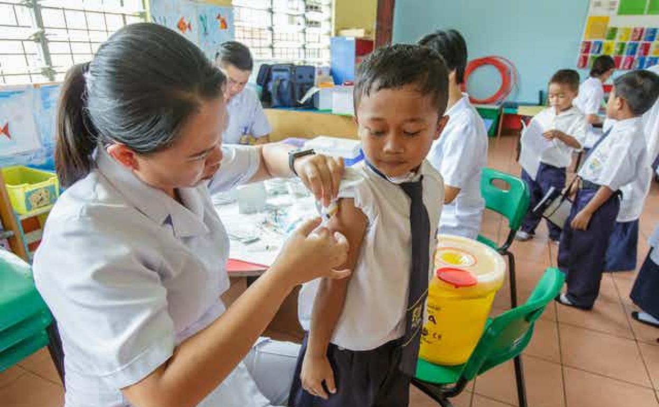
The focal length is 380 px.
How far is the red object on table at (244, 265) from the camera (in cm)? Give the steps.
Edge pixels: (227, 265), (267, 266)
Real span: about 13.4 cm
Span in the image = sqrt((267 - 227)^2 + (266 - 265)^2) = 40 px
Distance = focal length * real span / span in the image = 380 * 13.4 / 40 = 127.3 cm
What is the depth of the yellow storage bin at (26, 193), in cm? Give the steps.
Edge pixels: (5, 188), (59, 188)
Real span: about 28.4 cm
Span in the image = 59 - 5 = 54 px
Distance = focal length * real span / span in the image = 380 * 28.4 / 54 = 199.9 cm
